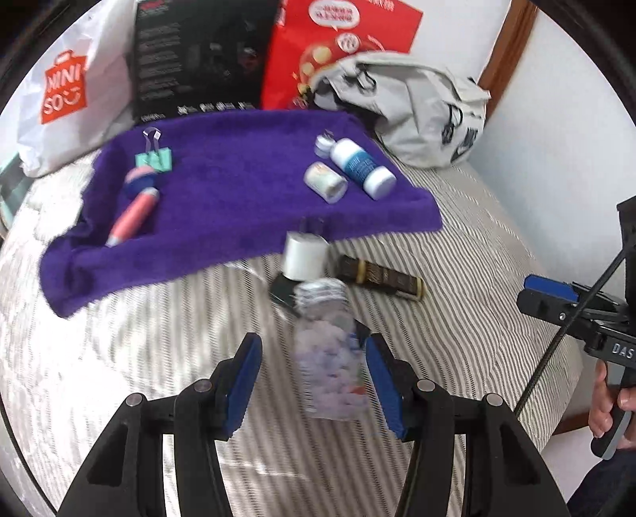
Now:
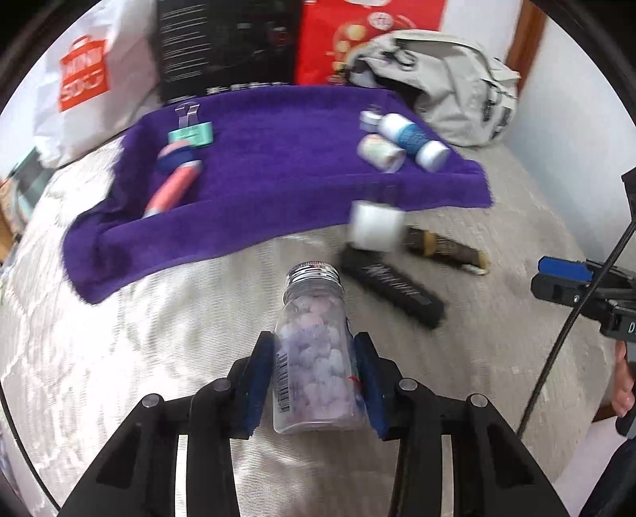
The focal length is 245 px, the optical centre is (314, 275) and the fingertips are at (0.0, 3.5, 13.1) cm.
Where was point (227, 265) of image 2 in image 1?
[175, 289]
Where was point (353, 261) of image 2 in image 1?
[282, 290]
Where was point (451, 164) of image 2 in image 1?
[397, 191]
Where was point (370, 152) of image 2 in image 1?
[315, 182]
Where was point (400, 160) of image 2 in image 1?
[343, 189]
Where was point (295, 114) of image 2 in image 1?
[255, 139]
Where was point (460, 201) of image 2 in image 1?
[406, 226]
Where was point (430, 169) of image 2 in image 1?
[376, 196]
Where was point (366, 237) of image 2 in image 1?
[295, 268]
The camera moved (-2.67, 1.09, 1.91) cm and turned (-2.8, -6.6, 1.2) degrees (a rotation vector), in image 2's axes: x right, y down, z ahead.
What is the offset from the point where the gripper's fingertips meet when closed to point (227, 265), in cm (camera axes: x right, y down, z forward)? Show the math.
Same point in image 1: (175, 289)
Lens distortion: too large to triangulate
Depth: about 15.2 cm
Right of the camera: about -5.6 cm
Down from the camera: about -0.6 cm
From the fingertips = (right, down, depth) - fingertips = (-5.6, -0.6, 15.2) - (0.0, 3.5, 13.1) = (-5.6, -4.1, 2.1) cm
Would the fingertips close on that exact spot? no
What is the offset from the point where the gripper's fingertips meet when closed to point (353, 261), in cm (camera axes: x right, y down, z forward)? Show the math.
Same point in image 1: (282, 290)
Lens distortion: small
With the camera's turn undone = (282, 290) rotated by (2.8, 6.6, -1.2) degrees = (311, 278)
Parallax in x = 311 - 353 = -42 px
Pixels from centre = 311 - 314 = -3 px
Depth = (focal length * move right - pixels from centre * move ahead) / parallax = (245 * (-2.67) - (-3) * 1.91) / (-42) = (-654.15 - (-5.73)) / (-42) = -648.42 / (-42) = 15.4 cm
Right of the camera = (x - centre x) * depth / focal length = (353 - 314) * 15.4 / 245 = 2.5 cm
Down from the camera = (y - centre y) * depth / focal length = (261 - 275) * 15.4 / 245 = -0.9 cm
From the fingertips = (right, down, depth) - fingertips = (2.5, -0.9, 15.4) - (0.0, 3.5, 13.1) = (2.5, -4.4, 2.3) cm
Would the fingertips close on that exact spot? no
